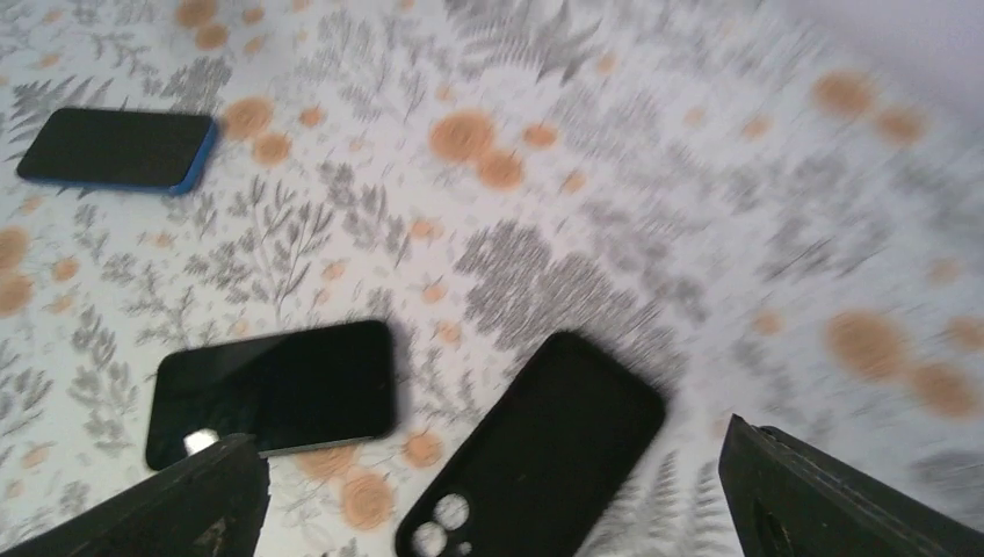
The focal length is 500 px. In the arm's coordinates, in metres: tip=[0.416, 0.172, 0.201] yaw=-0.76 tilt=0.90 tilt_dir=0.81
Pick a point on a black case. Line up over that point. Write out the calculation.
Black case: pixel (537, 470)
Where the gripper would land: (512, 501)
Offset right in the picture: about 0.014 m
Offset up in the picture: about 0.015 m
Picture right, in the arm's axes = (cos(yaw), sin(yaw)) = (cos(-0.76), sin(-0.76)) = (0.725, -0.689)
Picture up, in the arm's axes = (-sin(yaw), cos(yaw)) = (0.689, 0.725)
Move = offset right * picture right + offset up * picture up = 0.014 * (0.725, -0.689) + 0.015 * (0.689, 0.725) = (0.020, 0.001) m
New position = tip + move = (0.416, 0.172) + (0.020, 0.001) = (0.436, 0.173) m
Distance to move = sqrt(0.020^2 + 0.001^2) = 0.02002 m
Lined up before moving (within 0.02 m)? 0.02002 >= 0.02, so no
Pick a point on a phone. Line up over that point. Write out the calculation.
Phone: pixel (295, 389)
Where the gripper would land: (512, 501)
Offset right in the picture: about -0.124 m
Offset up in the picture: about 0.059 m
Picture right, in the arm's axes = (cos(yaw), sin(yaw)) = (cos(-0.76), sin(-0.76)) = (0.725, -0.689)
Picture up, in the arm's axes = (-sin(yaw), cos(yaw)) = (0.689, 0.725)
Move = offset right * picture right + offset up * picture up = -0.124 * (0.725, -0.689) + 0.059 * (0.689, 0.725) = (-0.049, 0.128) m
New position = tip + move = (0.416, 0.172) + (-0.049, 0.128) = (0.367, 0.300) m
Distance to move = sqrt((-0.049)^2 + 0.128^2) = 0.137 m
Lined up before moving (within 0.02 m)? 0.137 >= 0.02, so no
